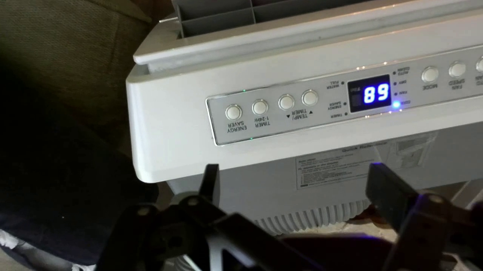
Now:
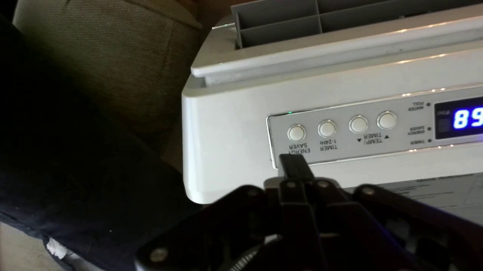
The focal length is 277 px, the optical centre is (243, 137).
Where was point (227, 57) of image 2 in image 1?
[169, 45]
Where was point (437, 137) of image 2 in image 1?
[351, 110]
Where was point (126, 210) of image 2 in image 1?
[79, 197]
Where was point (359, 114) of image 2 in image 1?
[286, 94]
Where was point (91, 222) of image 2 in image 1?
[43, 211]
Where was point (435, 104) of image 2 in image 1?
[348, 83]
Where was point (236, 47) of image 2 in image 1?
[178, 37]
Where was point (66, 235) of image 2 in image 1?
[16, 225]
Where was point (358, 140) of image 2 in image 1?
[287, 116]
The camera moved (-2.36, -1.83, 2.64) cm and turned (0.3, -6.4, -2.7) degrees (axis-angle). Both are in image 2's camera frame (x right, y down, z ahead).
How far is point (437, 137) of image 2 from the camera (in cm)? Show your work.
Same point in image 1: (351, 110)
Lens distortion: small
With the camera's turn undone = (351, 110) rotated by (-0.3, 6.4, 2.7) degrees = (390, 116)
Shift in x = 390 - 437 = -47 px
Pixels from centre = 390 - 243 = 147 px
Depth = (focal length × move right - pixels from centre × move ahead) / shift = (277 × (-2.36) - 147 × 2.64) / (-47) = (-653.72 - 388.08) / (-47) = -1041.8 / (-47) = 22.2 cm
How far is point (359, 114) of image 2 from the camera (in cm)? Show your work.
Same point in image 1: (286, 94)
Lens distortion: small
With the camera's turn undone = (286, 94) rotated by (-0.3, 6.4, 2.7) degrees = (320, 97)
Shift in x = 320 - 359 = -39 px
Pixels from centre = 320 - 243 = 77 px
Depth = (focal length × move right - pixels from centre × move ahead) / shift = (277 × (-2.36) - 77 × 2.64) / (-39) = (-653.72 - 203.28) / (-39) = -857 / (-39) = 22.0 cm
